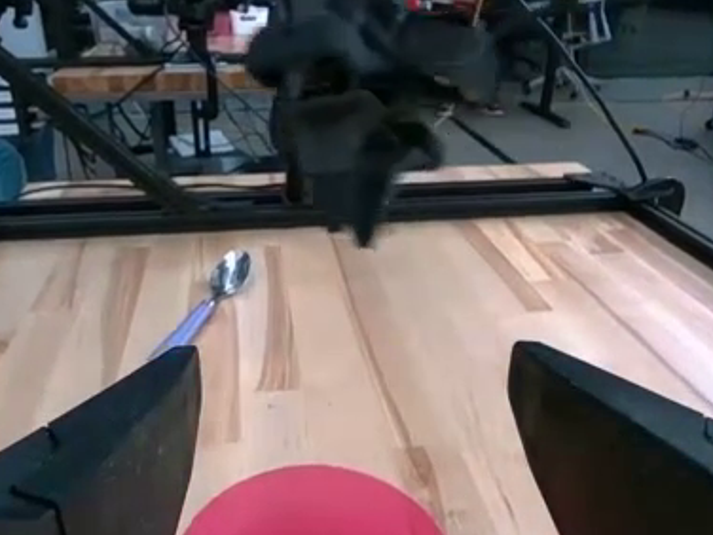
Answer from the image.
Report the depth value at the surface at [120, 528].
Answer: About 2.7 inches
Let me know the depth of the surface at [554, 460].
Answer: About 3.7 inches
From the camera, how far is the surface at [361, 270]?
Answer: About 23.1 inches
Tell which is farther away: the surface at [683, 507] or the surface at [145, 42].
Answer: The surface at [145, 42]
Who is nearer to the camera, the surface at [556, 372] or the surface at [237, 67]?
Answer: The surface at [556, 372]
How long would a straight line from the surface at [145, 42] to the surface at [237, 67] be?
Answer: About 11.1 inches
